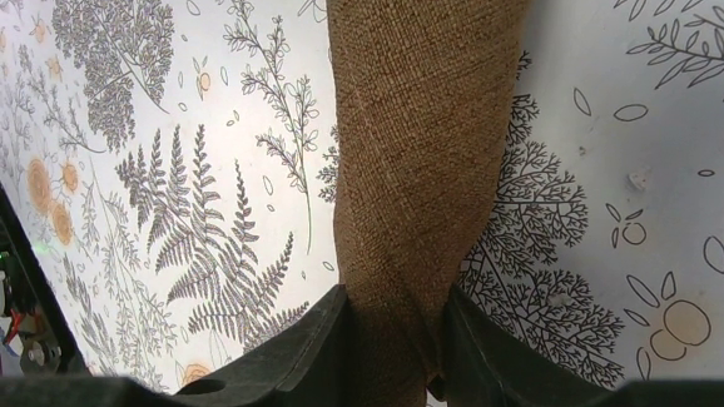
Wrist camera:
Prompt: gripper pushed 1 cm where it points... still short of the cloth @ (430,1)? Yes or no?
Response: Yes

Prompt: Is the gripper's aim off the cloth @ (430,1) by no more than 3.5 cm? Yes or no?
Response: No

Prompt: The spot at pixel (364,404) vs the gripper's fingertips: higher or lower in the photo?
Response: Lower

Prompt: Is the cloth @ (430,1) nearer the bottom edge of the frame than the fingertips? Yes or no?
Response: No

